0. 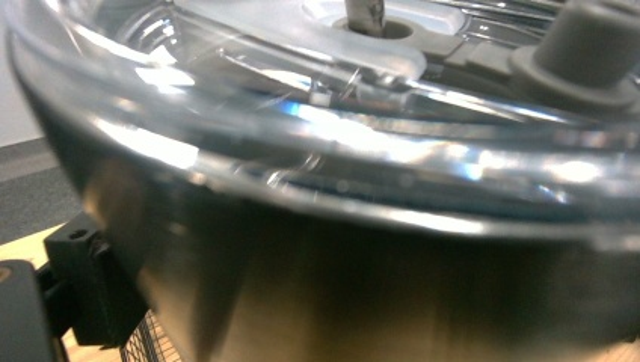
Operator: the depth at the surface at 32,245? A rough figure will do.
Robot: About 37 cm.
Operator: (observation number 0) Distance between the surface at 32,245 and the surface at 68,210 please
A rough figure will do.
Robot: About 110 cm.
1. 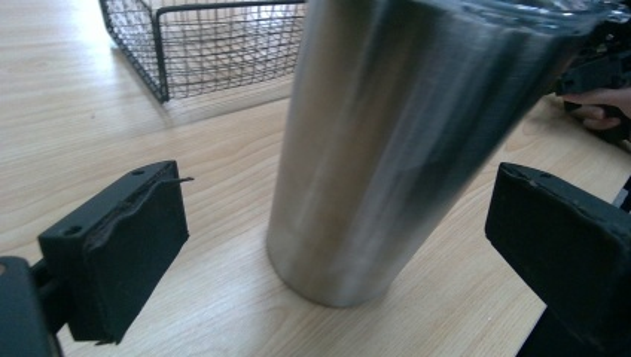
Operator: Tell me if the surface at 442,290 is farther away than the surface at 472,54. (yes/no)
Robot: Yes.
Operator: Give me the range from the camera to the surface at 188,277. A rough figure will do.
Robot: About 19 cm.
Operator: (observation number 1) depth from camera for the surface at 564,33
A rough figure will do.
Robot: About 8 cm.
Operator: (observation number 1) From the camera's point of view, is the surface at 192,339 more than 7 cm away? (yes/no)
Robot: Yes.
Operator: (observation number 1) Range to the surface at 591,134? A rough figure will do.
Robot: About 40 cm.
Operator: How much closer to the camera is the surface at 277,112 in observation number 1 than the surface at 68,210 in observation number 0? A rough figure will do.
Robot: 95 cm.
